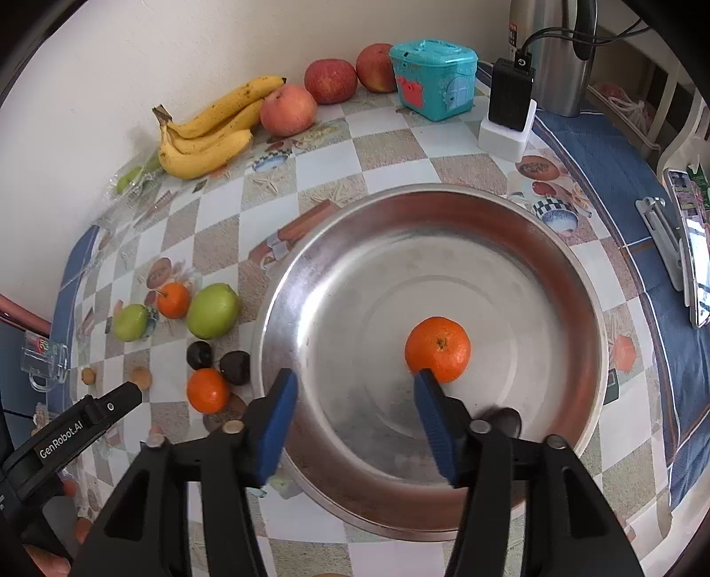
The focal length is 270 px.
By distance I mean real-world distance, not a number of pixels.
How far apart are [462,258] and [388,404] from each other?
4.65 inches

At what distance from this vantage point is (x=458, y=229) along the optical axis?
191mm

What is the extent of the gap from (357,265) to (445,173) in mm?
123

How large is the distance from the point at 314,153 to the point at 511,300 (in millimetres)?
247

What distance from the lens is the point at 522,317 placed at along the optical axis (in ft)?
0.546

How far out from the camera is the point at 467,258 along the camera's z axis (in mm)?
189

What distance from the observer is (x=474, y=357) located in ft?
0.552

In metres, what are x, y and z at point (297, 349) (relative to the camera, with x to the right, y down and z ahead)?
(-0.040, 0.031, 0.189)

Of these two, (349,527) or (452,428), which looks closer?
(452,428)

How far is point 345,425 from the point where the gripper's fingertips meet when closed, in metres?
0.062

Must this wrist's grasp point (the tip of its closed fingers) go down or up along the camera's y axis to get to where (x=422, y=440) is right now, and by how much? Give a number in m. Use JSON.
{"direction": "down", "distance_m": 0.052}

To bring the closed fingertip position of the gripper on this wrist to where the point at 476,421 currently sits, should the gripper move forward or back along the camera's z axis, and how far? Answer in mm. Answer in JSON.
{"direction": "back", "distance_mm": 55}

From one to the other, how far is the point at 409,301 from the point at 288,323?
87mm

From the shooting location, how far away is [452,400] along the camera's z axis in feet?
0.290

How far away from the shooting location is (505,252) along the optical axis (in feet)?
0.588

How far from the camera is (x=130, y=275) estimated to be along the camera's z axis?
292mm

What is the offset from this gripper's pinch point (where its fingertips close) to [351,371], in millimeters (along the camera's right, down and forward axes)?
(-2, 9, 55)

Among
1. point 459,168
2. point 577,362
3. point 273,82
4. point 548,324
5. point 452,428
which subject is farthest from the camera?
point 273,82

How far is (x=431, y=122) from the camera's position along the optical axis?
25.1cm

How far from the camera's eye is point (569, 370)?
137 mm

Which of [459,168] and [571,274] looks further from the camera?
[459,168]

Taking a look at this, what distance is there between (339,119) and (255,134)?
13.3 centimetres

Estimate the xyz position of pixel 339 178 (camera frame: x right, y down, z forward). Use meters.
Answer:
(-0.014, -0.123, 0.245)

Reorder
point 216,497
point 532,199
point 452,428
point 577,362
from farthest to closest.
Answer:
point 532,199
point 577,362
point 452,428
point 216,497

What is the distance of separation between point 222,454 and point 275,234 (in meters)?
0.211

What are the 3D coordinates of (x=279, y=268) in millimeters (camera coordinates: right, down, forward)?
(-52, -25, 186)
